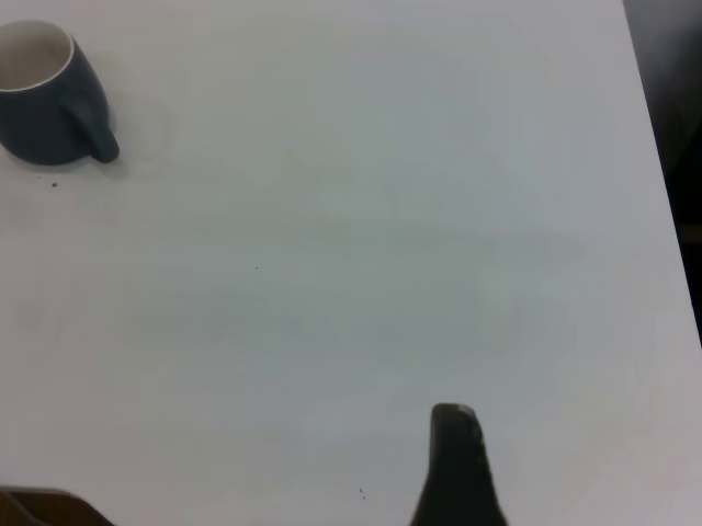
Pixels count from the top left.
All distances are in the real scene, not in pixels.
The distance from pixel 405,56 to pixel 270,22 is 13.6 cm.
Seen from the camera, pixel 539,406 lies at a depth of 47.7 cm.
The camera depth at pixel 204,104 is 60.1 cm.
Relative to the camera, pixel 405,56 sits at a depth of 63.6 cm.
Depth-wise, of pixel 270,22 and pixel 41,122, the nearer is pixel 41,122.
